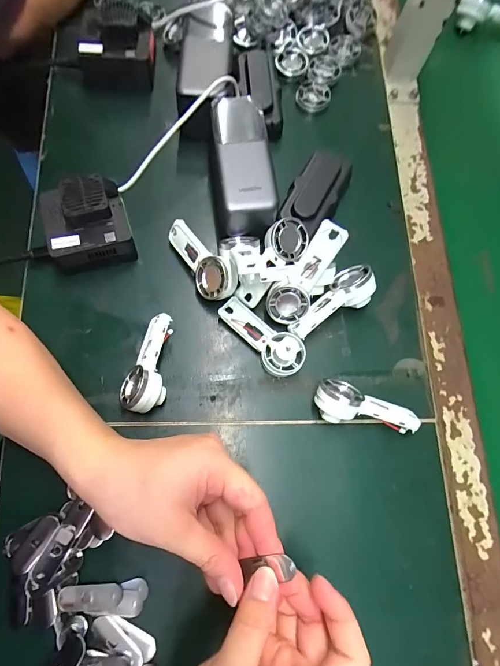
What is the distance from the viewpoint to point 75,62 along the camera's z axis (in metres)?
0.435

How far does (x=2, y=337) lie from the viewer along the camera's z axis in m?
0.254

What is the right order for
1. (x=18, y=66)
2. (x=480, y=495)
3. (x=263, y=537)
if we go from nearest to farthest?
(x=263, y=537) < (x=480, y=495) < (x=18, y=66)

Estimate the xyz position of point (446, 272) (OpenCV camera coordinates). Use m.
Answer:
(0.209, -0.056, 0.400)

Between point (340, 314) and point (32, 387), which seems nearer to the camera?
point (32, 387)

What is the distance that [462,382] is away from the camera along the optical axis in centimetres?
34.9

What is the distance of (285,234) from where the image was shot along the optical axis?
13.84 inches

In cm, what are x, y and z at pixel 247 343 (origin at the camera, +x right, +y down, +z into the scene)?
(-0.5, 1.6, 33.6)

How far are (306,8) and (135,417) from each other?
53.5 centimetres

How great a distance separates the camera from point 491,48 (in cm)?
56.6

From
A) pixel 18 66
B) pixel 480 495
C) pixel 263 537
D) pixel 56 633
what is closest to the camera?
pixel 263 537

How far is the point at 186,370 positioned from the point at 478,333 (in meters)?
0.388

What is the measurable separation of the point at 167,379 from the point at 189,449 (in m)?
0.128

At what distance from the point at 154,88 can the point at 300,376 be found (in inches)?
14.60

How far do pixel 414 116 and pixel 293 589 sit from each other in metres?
0.530

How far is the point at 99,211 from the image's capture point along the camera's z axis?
1.086ft

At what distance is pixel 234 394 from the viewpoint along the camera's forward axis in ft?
1.042

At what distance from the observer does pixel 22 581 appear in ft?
0.762

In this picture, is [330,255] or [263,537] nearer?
[263,537]

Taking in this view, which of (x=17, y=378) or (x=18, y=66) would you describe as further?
(x=18, y=66)

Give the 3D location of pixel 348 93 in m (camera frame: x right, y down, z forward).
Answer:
(0.113, -0.275, 0.471)

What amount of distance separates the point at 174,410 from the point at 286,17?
488mm

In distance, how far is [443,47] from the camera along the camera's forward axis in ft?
1.852
